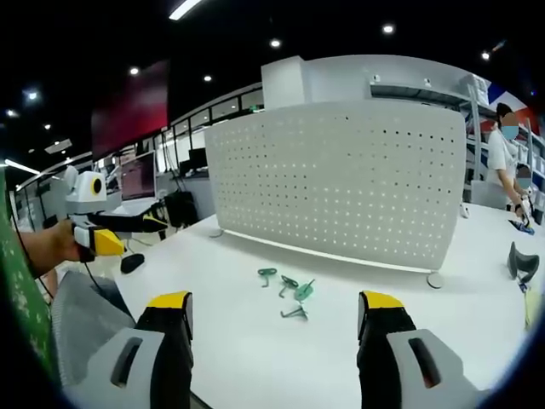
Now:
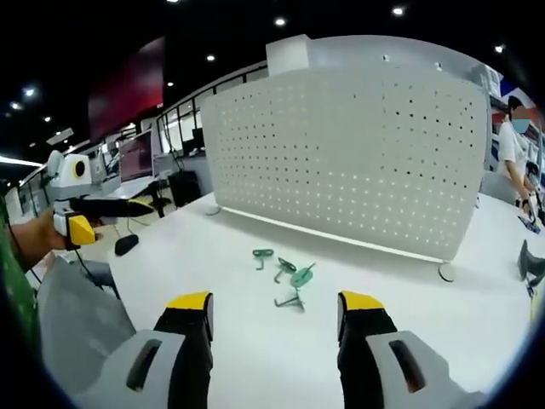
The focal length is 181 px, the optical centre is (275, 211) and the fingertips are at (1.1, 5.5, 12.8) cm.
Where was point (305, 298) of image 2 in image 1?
[307, 309]
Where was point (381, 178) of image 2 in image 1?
[371, 202]
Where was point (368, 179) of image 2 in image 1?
[359, 203]
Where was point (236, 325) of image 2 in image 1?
[246, 335]
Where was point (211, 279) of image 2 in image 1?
[217, 295]
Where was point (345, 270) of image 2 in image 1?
[341, 284]
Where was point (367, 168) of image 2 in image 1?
[358, 194]
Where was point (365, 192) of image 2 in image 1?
[358, 215]
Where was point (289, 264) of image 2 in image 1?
[291, 281]
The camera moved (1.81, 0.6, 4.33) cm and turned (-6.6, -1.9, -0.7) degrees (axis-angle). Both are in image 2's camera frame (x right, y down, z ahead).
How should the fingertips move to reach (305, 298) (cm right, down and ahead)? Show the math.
Match in image 1: (307, 309)
Lens distortion: too large to triangulate
Depth by eye: about 26.6 cm
Right of the camera: about 4.8 cm
Down from the camera: about 14.2 cm
Offset = (right, down, depth) - fingertips = (4.8, 14.2, 26.6) - (1.1, 5.5, 12.8) = (3.7, 8.7, 13.8) cm
Between the fingers? no
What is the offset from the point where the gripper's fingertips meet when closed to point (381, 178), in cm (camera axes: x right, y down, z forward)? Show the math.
Match in image 1: (371, 202)
Lens distortion: too large to triangulate
Depth by eye: about 28.6 cm
Right of the camera: about 19.5 cm
Down from the camera: about -6.0 cm
Offset = (right, down, depth) - fingertips = (19.5, -6.0, 28.6) - (1.1, 5.5, 12.8) = (18.4, -11.5, 15.8) cm
Between the fingers? no
